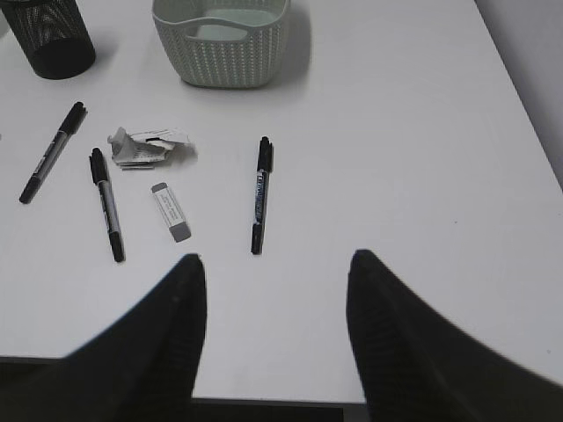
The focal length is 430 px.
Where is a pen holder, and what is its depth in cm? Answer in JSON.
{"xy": [47, 26], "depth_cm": 48.1}
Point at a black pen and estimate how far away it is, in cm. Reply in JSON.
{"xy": [266, 149], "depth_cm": 44.5}
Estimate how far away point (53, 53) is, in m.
0.506
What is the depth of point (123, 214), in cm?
40.5
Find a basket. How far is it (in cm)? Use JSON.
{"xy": [222, 43], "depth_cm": 45.4}
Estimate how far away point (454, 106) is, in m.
0.497
